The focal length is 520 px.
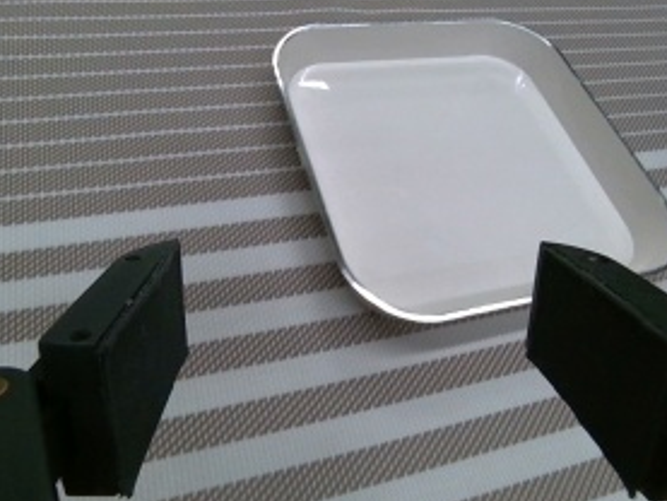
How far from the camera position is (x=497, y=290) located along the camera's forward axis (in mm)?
210

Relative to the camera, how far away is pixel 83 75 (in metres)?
0.224

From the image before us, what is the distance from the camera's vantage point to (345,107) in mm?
243

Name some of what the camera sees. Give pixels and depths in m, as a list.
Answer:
- white square plate (475, 148): 0.247 m

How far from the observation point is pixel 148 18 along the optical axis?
0.822ft

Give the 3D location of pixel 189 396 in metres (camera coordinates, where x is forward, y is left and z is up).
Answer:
(0.166, 0.046, -0.047)

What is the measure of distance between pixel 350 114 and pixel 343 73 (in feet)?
0.088

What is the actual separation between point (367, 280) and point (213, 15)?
161 mm

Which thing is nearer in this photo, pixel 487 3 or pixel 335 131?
pixel 335 131

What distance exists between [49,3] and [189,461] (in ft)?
0.726

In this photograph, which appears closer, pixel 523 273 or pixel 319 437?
pixel 319 437

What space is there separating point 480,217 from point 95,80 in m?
0.178

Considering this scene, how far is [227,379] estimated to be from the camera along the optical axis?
0.171 metres

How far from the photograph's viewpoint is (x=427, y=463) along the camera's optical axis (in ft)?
0.562

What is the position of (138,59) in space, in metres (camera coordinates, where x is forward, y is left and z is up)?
(0.235, 0.090, 0.088)

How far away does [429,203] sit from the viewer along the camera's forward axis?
226 mm

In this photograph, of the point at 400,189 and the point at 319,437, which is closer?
the point at 319,437

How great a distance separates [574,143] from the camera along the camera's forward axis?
261 mm
